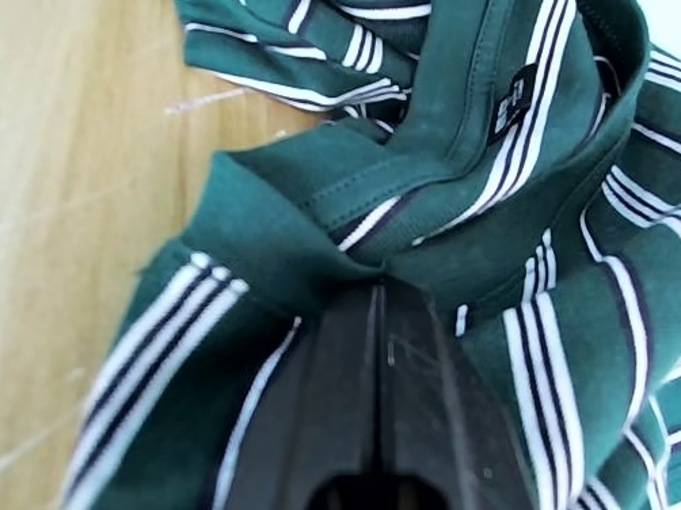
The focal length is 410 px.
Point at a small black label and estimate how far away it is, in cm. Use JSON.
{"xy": [514, 103], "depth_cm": 11.6}
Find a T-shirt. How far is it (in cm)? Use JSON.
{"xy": [512, 158], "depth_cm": 11.1}
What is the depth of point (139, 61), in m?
0.125
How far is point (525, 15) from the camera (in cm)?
11.3
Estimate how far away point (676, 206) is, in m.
0.106
